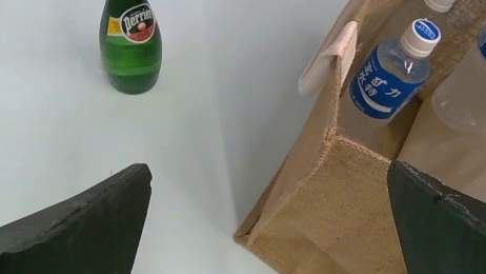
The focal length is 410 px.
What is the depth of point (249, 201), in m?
0.476
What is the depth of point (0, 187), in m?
0.424
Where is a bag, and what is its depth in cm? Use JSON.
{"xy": [319, 223], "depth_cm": 32.3}
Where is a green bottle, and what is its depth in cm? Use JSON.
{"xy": [129, 39], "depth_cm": 42.8}
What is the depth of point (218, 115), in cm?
52.3
